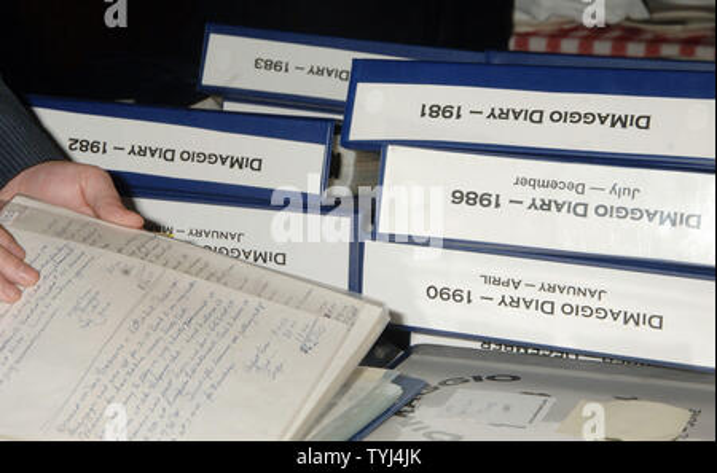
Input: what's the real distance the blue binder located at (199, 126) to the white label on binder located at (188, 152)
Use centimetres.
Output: about 3 cm
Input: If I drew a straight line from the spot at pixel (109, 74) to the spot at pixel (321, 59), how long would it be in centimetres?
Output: about 33 cm
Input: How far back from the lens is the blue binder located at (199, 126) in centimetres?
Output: about 127 cm
